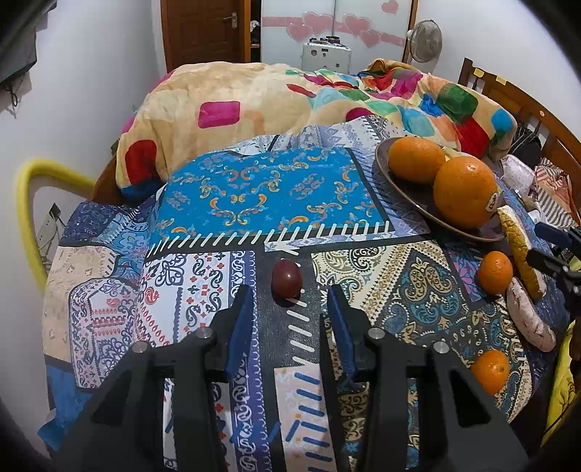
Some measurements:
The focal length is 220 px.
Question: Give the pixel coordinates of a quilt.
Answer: column 254, row 105

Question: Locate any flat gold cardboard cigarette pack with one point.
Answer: not visible

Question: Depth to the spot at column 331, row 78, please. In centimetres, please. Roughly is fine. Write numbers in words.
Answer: seventy-nine centimetres

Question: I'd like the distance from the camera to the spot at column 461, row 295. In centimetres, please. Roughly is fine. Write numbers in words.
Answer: fourteen centimetres

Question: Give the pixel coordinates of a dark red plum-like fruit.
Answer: column 287, row 280

